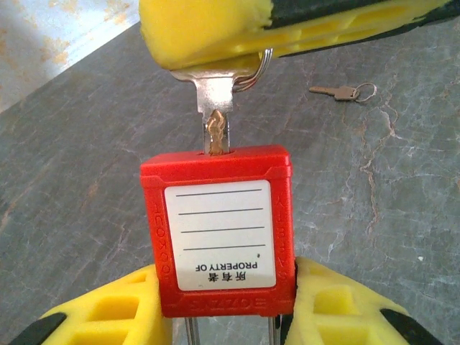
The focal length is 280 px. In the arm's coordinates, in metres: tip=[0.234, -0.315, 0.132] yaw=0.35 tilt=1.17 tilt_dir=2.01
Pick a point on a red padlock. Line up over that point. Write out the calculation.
Red padlock: pixel (218, 230)
Spot straight below the gripper: (230, 277)
Gap right in the picture ~ 0.003 m
Gap up in the picture ~ 0.003 m
Picture right, in the arm's axes = (cos(yaw), sin(yaw)) = (cos(0.35), sin(0.35)) = (0.939, 0.343)
Picture up, in the arm's axes = (-sin(yaw), cos(yaw)) = (-0.343, 0.939)
Move = gap right * picture right + gap up * picture up = 0.003 * (0.939, 0.343) + 0.003 * (-0.343, 0.939) = (0.002, 0.004) m
New position = tip + move = (0.234, -0.315) + (0.002, 0.004) = (0.236, -0.311) m
Length of the move = sqrt(0.002**2 + 0.004**2) = 0.004 m
Lined up already (within 0.02 m)? 0.004 < 0.02, so yes
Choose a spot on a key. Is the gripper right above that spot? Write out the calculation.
Key: pixel (215, 115)
Spot straight below the gripper: (230, 277)
Gap right in the picture ~ 0.006 m, after correcting for the viewing angle (in raw pixels, the point is left of the landing spot)
Gap up in the picture ~ 0.029 m
Picture right, in the arm's axes = (cos(yaw), sin(yaw)) = (cos(0.35), sin(0.35)) = (0.939, 0.343)
Picture up, in the arm's axes = (-sin(yaw), cos(yaw)) = (-0.343, 0.939)
Move = gap right * picture right + gap up * picture up = 0.006 * (0.939, 0.343) + 0.029 * (-0.343, 0.939) = (-0.004, 0.029) m
New position = tip + move = (0.234, -0.315) + (-0.004, 0.029) = (0.230, -0.286) m
Length of the move = sqrt((-0.004)**2 + 0.029**2) = 0.029 m
Lined up (within 0.02 m)? 0.029 >= 0.02, so no
